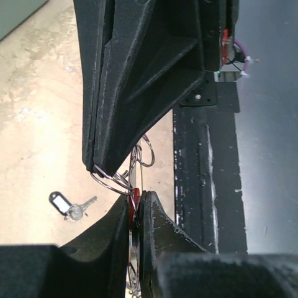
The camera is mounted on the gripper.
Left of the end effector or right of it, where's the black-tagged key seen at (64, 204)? left
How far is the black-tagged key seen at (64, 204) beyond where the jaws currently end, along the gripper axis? around 0.150 metres
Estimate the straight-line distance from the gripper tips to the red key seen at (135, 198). around 0.013 metres
